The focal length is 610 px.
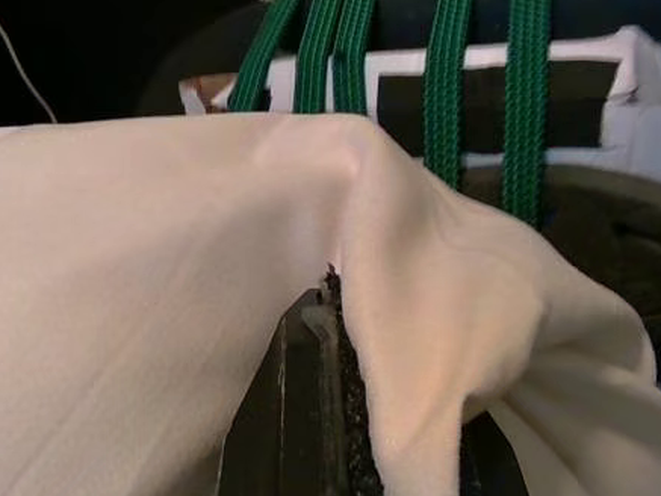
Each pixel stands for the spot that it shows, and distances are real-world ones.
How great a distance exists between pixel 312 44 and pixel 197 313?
0.631 ft

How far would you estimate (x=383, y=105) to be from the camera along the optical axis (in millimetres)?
241

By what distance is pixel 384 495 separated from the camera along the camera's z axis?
6.6cm

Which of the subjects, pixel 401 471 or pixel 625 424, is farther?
pixel 625 424

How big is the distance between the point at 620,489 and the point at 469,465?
0.07 meters

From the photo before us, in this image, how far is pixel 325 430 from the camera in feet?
0.23

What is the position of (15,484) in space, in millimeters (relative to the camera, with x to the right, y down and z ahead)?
(-36, 27, 68)

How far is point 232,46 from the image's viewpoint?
304 millimetres

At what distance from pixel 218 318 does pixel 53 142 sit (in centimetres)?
6.0

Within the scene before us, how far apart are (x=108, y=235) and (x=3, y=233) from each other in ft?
0.06

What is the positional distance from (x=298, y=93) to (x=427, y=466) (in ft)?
0.68

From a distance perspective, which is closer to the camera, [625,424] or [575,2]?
[625,424]

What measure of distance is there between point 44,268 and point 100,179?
27 millimetres

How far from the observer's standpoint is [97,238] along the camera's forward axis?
98 mm

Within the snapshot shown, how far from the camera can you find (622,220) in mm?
219

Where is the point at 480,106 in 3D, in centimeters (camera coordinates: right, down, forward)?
(5.5, -5.2, 23.0)

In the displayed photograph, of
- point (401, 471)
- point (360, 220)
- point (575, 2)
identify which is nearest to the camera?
point (401, 471)

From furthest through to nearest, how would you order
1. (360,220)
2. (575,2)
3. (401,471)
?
(575,2) → (360,220) → (401,471)

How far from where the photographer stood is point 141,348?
0.08 m

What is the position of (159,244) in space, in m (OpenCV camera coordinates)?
(-0.028, -0.001, 0.097)

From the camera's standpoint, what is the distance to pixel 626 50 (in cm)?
21.8

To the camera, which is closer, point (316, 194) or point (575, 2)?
point (316, 194)

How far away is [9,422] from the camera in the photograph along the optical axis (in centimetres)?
7.2
